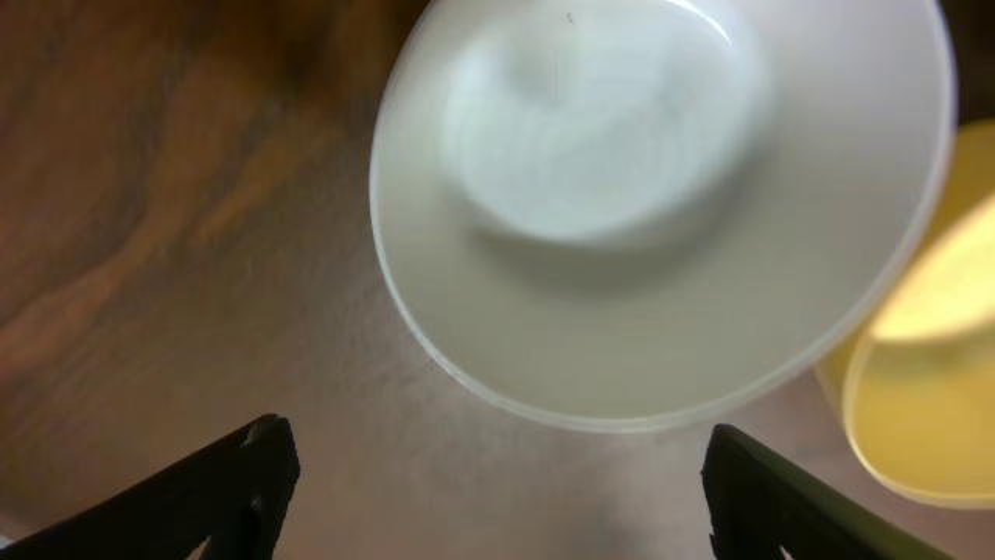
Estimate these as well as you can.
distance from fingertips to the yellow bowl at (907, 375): 17 cm
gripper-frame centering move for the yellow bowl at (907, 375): 15 cm to the right, 4 cm down
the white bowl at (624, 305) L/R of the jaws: right
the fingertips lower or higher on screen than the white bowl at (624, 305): lower
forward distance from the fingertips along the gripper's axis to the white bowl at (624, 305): 7 cm
